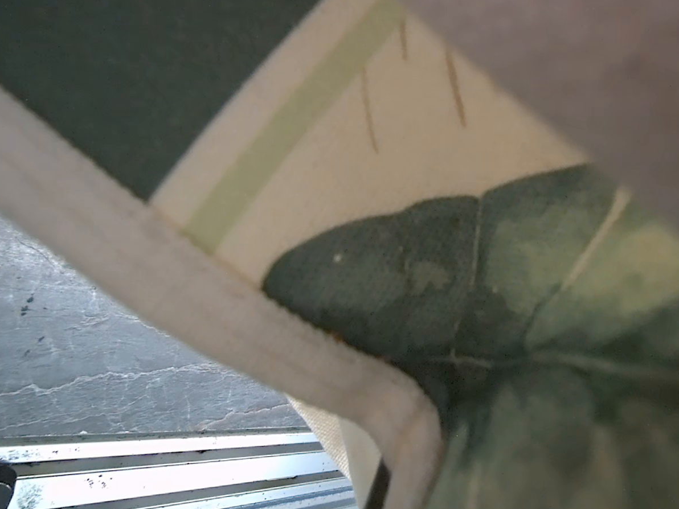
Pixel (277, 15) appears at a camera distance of 6.4 centimeters.
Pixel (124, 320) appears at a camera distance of 23.3 centimeters.
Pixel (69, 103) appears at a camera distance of 6.6 centimeters.
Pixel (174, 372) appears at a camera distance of 25.7 centimeters.
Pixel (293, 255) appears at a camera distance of 6.8 centimeters.
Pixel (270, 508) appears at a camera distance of 33.7 centimeters.
